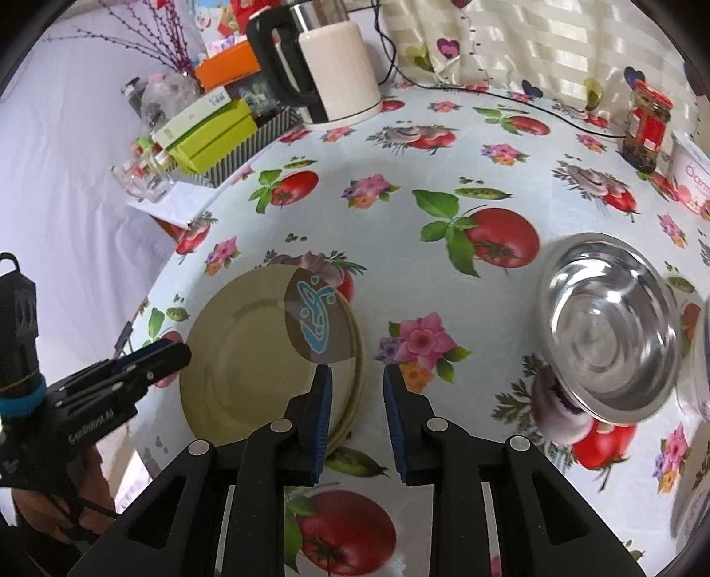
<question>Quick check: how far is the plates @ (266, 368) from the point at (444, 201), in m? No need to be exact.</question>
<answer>0.21 metres</answer>
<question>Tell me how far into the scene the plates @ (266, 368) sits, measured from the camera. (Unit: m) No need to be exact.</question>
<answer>0.18 metres</answer>
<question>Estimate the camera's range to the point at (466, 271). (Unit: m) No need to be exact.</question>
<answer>0.19 metres</answer>
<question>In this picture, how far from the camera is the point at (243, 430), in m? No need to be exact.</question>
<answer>0.16 metres</answer>
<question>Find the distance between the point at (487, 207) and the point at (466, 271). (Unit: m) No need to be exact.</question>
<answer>0.08 metres</answer>
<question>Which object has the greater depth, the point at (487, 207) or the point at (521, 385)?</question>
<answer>The point at (487, 207)</answer>
